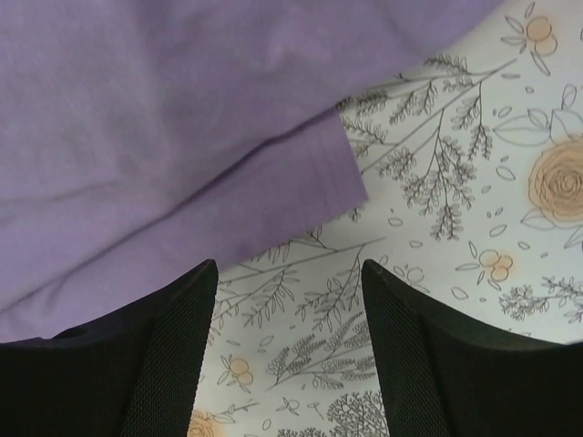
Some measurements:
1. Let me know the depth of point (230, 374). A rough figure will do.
20 centimeters
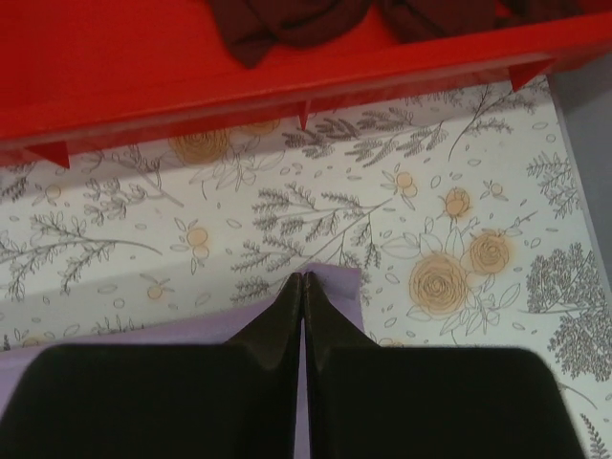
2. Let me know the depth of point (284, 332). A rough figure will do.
9 centimeters
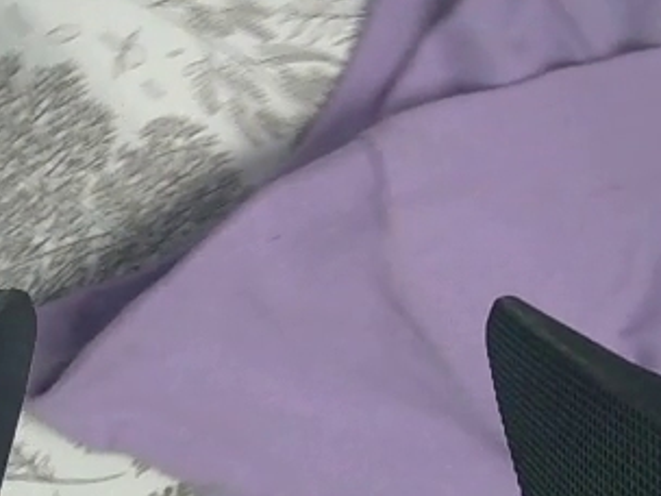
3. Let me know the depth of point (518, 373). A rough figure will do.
13 centimeters
